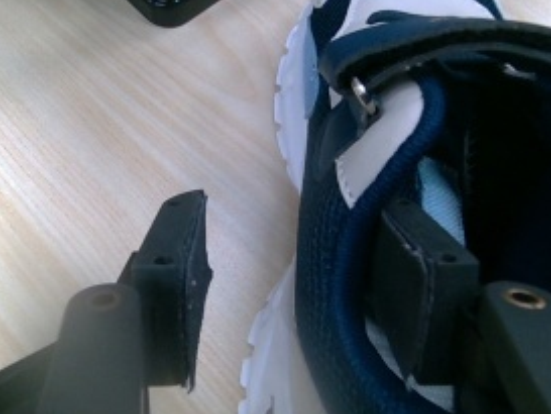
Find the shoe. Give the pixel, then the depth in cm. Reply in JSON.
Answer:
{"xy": [545, 190], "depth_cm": 10.3}

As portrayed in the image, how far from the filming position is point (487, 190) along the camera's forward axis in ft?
0.382

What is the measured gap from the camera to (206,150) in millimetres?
182

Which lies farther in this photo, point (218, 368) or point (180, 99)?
point (180, 99)

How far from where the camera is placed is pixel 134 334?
6.2 cm

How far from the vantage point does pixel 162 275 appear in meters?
0.074

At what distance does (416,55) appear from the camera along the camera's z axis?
0.083 meters

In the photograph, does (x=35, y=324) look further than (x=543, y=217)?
Yes

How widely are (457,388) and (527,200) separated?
57mm

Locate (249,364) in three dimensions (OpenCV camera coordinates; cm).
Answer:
(-1.0, 5.6, 15.8)

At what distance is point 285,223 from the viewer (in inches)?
6.92

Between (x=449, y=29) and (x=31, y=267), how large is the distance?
15.6 cm

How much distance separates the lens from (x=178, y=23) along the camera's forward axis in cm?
19.7

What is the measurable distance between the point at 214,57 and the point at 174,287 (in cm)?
14.7

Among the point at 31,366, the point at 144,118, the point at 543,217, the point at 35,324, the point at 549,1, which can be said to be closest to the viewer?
the point at 31,366

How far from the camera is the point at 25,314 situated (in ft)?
0.504

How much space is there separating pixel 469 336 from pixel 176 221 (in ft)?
0.188

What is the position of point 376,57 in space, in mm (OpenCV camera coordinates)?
(18, -28, 82)
